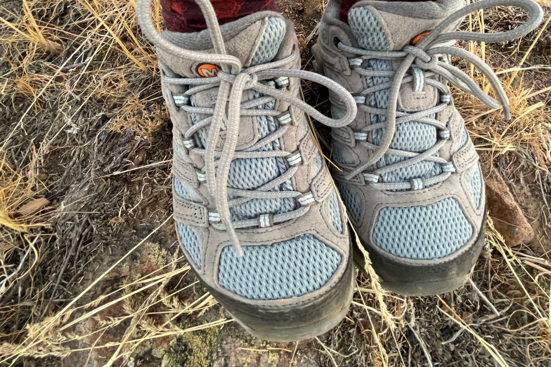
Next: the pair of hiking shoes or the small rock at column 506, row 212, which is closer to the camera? the pair of hiking shoes
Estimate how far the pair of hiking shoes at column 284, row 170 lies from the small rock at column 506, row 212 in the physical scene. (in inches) 6.5 inches
